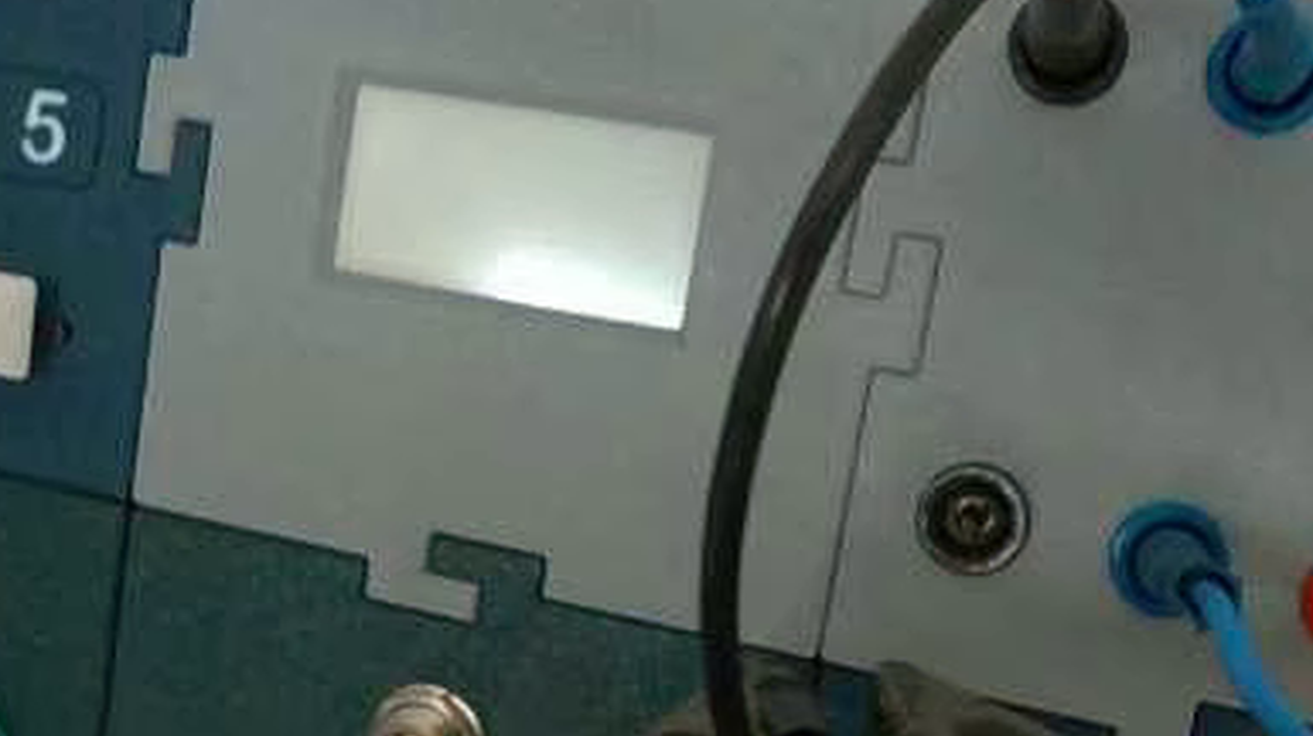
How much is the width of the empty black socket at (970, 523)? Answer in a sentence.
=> From the image, the width of the empty black socket at (970, 523) is estimated at 1.3 centimetres.
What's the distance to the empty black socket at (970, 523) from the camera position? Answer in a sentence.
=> Along the camera's viewing axis, the empty black socket at (970, 523) is 17.4 centimetres out.
